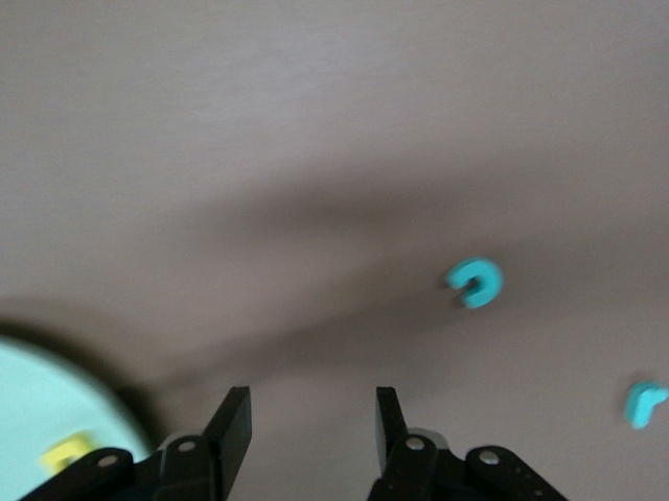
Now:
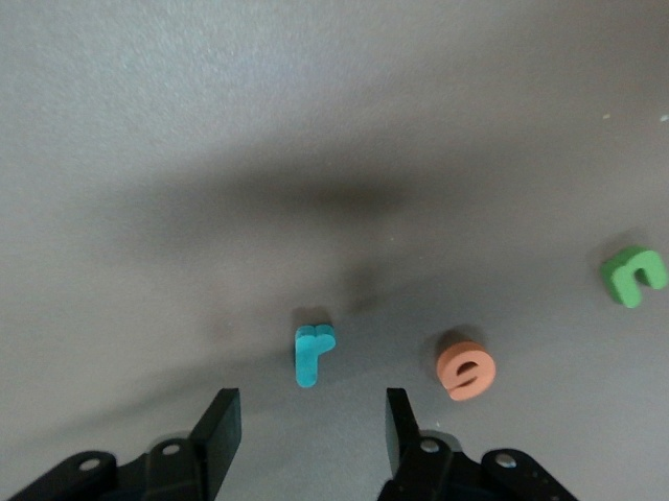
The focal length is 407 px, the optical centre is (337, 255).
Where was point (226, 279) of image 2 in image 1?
[593, 349]
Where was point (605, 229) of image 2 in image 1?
out of view
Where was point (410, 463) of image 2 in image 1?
on the gripper
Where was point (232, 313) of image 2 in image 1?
[591, 373]
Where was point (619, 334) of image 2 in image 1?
out of view
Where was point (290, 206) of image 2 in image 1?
[647, 300]
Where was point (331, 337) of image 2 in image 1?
[665, 393]
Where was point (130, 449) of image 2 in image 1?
hidden
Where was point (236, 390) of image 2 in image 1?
on the gripper
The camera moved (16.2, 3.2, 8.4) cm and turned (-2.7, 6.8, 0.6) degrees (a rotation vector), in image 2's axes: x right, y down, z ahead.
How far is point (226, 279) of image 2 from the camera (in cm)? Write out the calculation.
Same point in image 1: (593, 349)
Lens distortion: small
Without the rotation = (593, 349) rotated by (2.7, -6.8, -0.6) degrees = (529, 321)
Parallax in x = 529 − 226 = 303 px
Pixels from centre = 529 − 337 = 192 px
Depth = (focal length × move right − pixels from centre × move ahead) ÷ parallax = (407 × 16.2 − 192 × 8.4) ÷ 303 = (6593.4 − 1612.8) ÷ 303 = 4980.6 ÷ 303 = 16.4 cm
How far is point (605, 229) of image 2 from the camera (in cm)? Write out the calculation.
Same point in image 1: out of view, so can't triangulate
Depth ≈ 18.2 cm
